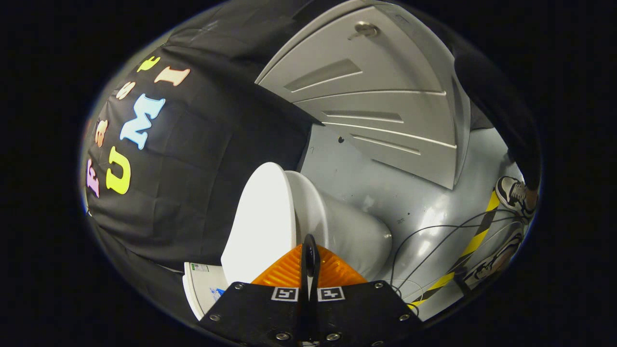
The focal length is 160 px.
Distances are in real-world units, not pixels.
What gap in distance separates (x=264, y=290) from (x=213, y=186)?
912 millimetres

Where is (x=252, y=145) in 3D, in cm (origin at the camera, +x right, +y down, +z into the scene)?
(-36.4, -24.1, 88.9)

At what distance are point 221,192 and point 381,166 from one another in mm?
856

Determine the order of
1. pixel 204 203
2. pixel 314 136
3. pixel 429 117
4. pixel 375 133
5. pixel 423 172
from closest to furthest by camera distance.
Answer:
1. pixel 429 117
2. pixel 375 133
3. pixel 423 172
4. pixel 204 203
5. pixel 314 136

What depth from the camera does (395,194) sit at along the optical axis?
1.704 feet

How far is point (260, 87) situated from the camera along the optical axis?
0.81 metres

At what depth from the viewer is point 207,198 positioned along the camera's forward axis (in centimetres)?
77.7

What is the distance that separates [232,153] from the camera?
82.4cm

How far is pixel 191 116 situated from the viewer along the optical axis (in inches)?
24.86

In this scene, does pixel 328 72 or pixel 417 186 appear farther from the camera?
pixel 417 186

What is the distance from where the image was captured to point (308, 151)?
0.99 m

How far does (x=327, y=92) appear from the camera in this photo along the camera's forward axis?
0.22 meters

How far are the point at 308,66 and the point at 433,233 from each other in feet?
1.90

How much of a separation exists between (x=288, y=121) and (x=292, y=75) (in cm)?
86.2

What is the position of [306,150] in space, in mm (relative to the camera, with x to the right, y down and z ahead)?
(-42, -235, 1065)

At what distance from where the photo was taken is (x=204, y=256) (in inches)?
30.45

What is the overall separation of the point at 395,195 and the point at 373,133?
12.88 inches

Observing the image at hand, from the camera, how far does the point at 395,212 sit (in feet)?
1.64

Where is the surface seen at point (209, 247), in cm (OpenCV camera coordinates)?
(-69.3, 52.4, 80.2)

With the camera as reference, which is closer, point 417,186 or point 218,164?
point 417,186

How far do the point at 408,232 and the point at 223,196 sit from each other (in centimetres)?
94.6

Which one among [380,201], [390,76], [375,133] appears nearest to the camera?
[390,76]
